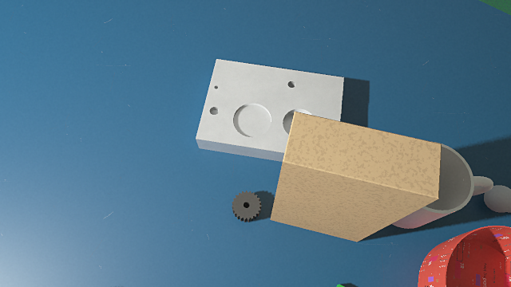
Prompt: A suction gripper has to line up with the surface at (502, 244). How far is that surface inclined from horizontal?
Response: About 86 degrees.

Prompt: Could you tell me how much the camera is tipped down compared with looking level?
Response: About 67 degrees.

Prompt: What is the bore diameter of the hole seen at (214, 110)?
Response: About 1.1 cm.

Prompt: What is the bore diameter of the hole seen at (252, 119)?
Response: About 4.6 cm.

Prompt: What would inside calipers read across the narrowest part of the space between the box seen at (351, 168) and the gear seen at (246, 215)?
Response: About 1.3 cm.

